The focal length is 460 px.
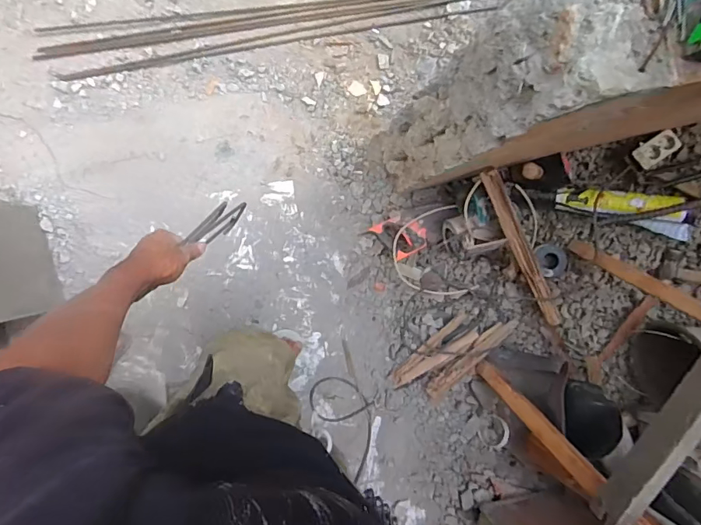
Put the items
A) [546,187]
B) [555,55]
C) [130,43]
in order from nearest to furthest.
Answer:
[555,55] → [546,187] → [130,43]

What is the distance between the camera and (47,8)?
1.274 m

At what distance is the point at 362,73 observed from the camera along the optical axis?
4.747ft

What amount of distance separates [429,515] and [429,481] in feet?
0.342

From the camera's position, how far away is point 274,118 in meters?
1.352

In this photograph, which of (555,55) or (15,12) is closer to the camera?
(555,55)

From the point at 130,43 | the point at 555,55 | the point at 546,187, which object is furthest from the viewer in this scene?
the point at 130,43

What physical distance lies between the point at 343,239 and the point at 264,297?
28.4 cm

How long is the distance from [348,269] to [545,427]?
637mm

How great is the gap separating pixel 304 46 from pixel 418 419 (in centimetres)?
118.7

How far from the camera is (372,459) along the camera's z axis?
1396 millimetres

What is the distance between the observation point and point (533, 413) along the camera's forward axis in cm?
115.9

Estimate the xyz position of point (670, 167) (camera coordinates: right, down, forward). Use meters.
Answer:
(0.783, -0.234, 1.153)

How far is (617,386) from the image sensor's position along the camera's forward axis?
1.337 metres

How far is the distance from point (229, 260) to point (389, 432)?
691 mm

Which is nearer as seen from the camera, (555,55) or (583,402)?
(555,55)

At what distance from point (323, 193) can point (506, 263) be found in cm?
55.0

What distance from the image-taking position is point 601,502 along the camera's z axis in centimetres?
91.0

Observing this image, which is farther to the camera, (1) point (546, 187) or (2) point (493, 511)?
(2) point (493, 511)

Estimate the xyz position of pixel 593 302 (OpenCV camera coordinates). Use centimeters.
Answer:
(66.7, 11.0, 130.3)

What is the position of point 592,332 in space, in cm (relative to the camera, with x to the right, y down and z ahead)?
(67.2, 19.3, 132.1)

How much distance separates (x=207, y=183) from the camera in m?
1.274

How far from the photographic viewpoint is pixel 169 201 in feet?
4.172
